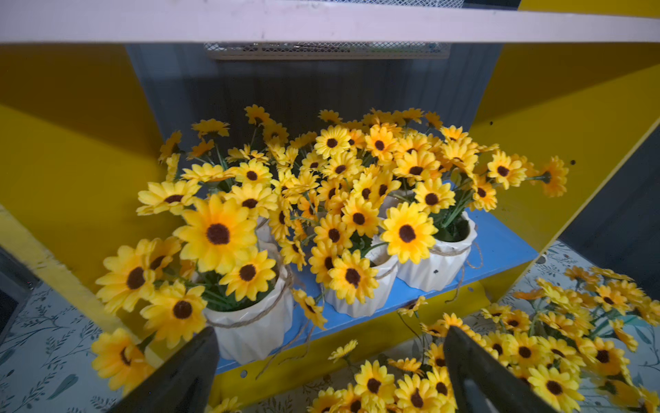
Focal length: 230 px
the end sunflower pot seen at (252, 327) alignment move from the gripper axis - Left by 6.6 cm, then down by 8.6 cm.
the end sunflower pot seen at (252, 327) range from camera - 19.6 cm.
